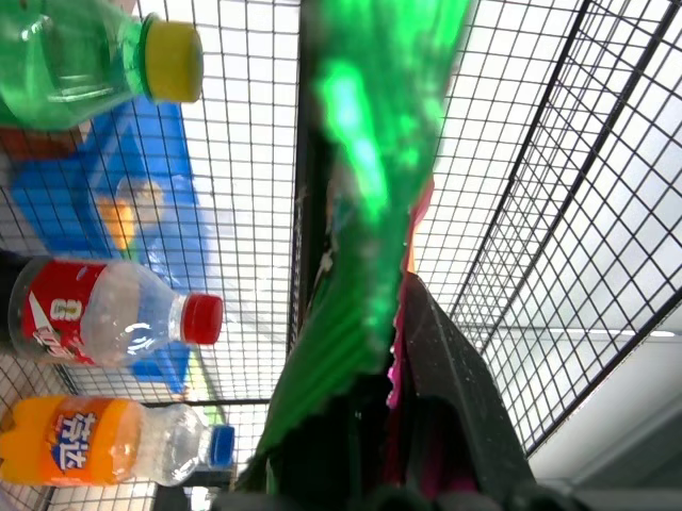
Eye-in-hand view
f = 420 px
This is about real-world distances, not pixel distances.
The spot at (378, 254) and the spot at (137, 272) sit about 22.6 cm from each other.
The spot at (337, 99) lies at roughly 7.3 cm from the camera.
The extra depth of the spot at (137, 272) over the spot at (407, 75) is 18.3 cm.
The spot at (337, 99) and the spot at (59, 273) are 23.2 cm apart.
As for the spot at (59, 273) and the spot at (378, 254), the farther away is the spot at (59, 273).
